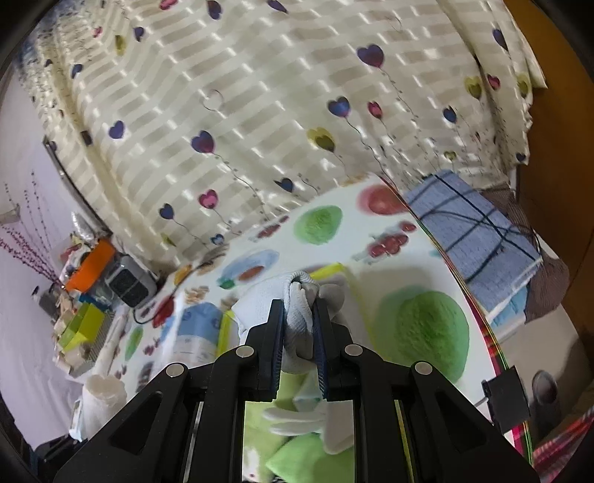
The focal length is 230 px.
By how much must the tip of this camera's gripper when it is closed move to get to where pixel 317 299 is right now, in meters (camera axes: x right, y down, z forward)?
(0.011, -0.009, -0.008)

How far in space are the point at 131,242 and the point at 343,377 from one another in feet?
2.269

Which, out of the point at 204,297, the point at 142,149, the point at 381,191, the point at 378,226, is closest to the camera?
the point at 378,226

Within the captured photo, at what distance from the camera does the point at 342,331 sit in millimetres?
94

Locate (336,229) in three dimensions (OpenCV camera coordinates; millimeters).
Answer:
(59, -28, 322)

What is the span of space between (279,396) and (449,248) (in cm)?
42.8

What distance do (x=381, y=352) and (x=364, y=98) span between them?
19.48 inches

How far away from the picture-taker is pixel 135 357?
347 millimetres

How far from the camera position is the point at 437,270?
0.194 metres

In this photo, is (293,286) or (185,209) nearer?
(293,286)

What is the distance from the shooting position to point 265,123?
0.449m

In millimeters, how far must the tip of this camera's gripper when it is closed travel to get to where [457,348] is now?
134

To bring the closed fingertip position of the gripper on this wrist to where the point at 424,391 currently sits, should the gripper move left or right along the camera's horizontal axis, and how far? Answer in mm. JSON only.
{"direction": "right", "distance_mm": 39}

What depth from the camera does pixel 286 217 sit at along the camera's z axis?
42.8 centimetres

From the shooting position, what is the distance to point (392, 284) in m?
0.213

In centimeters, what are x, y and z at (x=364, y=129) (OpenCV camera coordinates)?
(15.0, -26.1, 43.2)

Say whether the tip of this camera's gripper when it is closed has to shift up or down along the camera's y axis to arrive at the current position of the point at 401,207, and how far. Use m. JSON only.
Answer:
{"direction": "up", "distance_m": 0.093}

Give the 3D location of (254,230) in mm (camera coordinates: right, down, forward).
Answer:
(-83, -38, 461)

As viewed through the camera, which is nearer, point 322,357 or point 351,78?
point 322,357

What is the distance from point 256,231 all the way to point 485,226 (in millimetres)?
491

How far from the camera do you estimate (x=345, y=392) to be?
6.3 cm

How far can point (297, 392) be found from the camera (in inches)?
5.84

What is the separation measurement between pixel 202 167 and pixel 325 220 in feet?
1.181

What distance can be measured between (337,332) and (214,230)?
1.780ft

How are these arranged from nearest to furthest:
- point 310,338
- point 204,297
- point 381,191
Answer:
point 310,338 < point 381,191 < point 204,297

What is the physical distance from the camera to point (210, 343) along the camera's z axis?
21.3 cm
